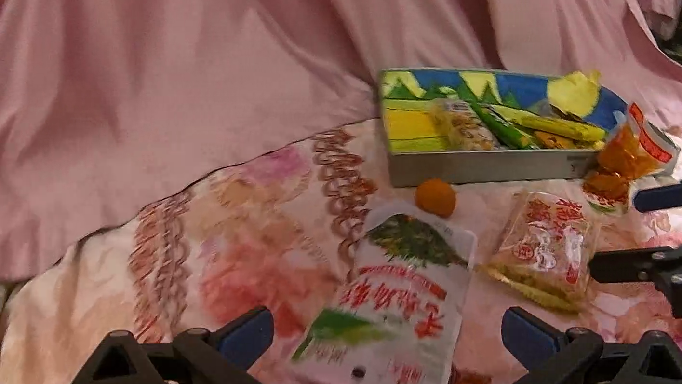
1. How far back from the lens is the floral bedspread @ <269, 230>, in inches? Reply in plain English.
From the lens, the floral bedspread @ <269, 230> is about 10.7 inches away.
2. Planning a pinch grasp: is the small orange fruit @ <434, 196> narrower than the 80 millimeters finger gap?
yep
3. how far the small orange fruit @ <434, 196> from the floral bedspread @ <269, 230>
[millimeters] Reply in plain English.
The Euclidean distance from the small orange fruit @ <434, 196> to the floral bedspread @ <269, 230> measures 134 millimeters.
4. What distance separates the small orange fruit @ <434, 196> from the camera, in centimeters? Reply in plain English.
The range from the camera to the small orange fruit @ <434, 196> is 28.0 centimeters.
